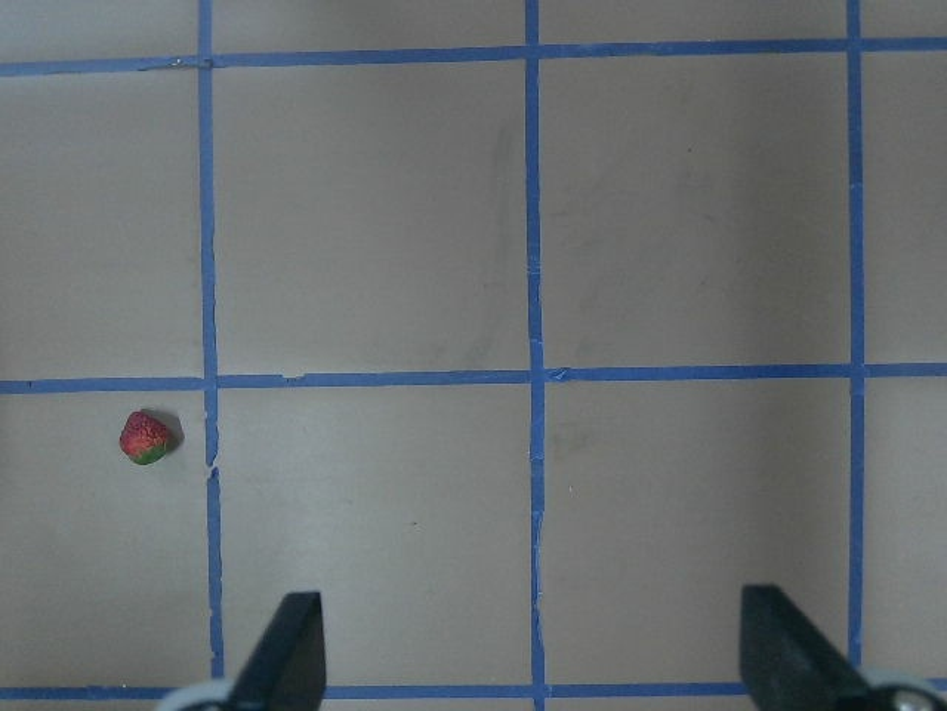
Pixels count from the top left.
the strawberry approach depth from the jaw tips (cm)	32.3
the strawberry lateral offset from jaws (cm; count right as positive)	-25.0
